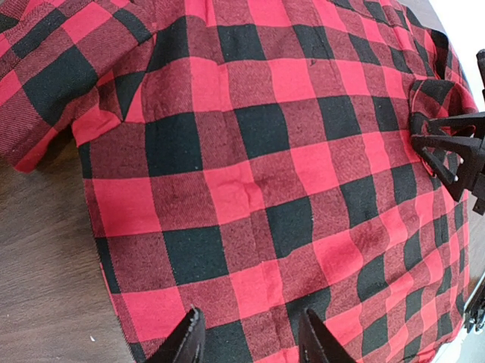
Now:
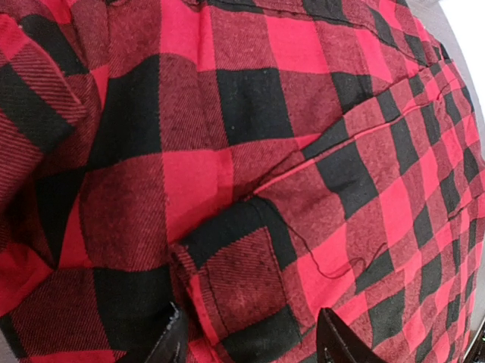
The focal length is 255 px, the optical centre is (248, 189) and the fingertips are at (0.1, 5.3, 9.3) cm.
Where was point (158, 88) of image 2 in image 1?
[185, 30]
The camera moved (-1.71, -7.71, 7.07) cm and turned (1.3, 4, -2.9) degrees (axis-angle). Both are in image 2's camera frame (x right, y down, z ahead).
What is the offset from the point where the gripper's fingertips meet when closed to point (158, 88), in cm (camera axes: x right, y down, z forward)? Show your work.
Match in image 1: (185, 30)
Lens distortion: too large to triangulate
Depth by eye ≈ 8.7 cm
Right of the camera ≈ -3.4 cm
Down from the camera ≈ -3.8 cm
Offset = (right, down, depth) - fingertips = (-3.4, -3.8, 8.7) - (0.1, 5.3, 9.3) = (-3.5, -9.1, -0.6) cm
Between the fingers? no
